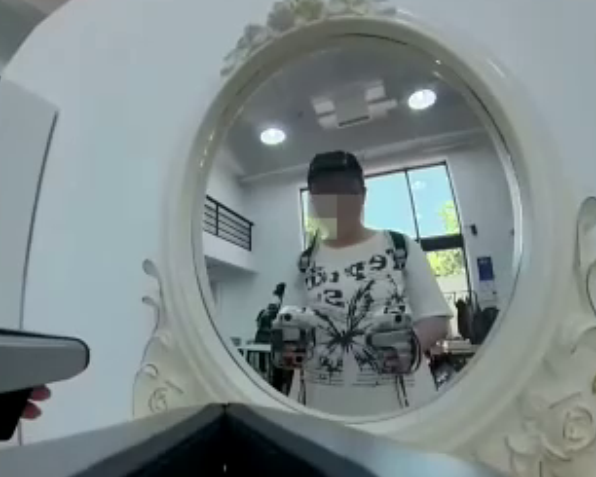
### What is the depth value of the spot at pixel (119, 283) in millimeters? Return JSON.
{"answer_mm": 515}

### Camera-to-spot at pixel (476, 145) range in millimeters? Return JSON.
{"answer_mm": 368}

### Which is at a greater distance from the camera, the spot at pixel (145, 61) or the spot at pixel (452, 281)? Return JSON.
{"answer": "spot at pixel (145, 61)"}

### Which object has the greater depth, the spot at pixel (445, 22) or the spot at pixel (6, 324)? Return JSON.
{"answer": "spot at pixel (6, 324)"}

